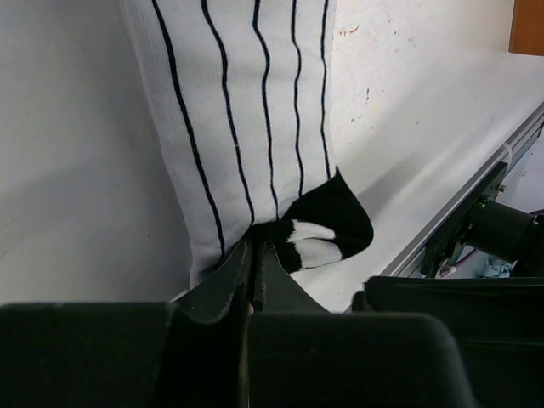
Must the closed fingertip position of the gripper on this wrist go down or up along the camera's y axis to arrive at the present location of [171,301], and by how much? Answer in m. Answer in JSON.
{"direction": "down", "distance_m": 0.022}

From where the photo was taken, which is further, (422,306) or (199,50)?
(422,306)

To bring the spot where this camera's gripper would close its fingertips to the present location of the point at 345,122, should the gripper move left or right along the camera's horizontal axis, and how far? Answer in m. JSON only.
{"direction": "right", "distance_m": 0.044}

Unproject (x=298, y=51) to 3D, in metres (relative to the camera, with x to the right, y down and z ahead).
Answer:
(0.010, -0.058, 0.124)

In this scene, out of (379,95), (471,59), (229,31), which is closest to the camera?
(229,31)

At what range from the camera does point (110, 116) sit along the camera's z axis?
93mm

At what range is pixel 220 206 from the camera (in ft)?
0.404

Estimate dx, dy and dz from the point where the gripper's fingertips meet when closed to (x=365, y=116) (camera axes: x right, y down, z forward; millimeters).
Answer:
(58, -67, 33)

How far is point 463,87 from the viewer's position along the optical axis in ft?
0.859

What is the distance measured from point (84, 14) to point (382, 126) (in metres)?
0.164

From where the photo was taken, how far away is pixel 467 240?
40.8cm

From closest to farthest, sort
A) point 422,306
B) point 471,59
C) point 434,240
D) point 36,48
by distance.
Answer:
point 36,48 → point 422,306 → point 471,59 → point 434,240

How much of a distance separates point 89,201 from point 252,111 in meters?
0.061

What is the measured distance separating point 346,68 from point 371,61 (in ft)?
0.069

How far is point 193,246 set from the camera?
125 mm

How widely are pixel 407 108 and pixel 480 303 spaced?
0.417 feet

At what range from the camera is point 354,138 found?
0.183 meters

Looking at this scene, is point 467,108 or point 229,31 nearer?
point 229,31

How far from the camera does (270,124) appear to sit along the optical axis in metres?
0.127

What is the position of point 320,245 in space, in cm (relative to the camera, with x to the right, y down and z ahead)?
(2.3, 1.8, 15.3)

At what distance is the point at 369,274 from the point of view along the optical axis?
28.6 centimetres

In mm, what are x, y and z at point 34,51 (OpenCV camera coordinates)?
(-55, -36, 76)

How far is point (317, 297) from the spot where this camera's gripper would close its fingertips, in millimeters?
104

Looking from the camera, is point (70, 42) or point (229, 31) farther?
point (229, 31)

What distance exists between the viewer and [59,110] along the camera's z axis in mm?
84

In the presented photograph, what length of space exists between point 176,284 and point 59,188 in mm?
62
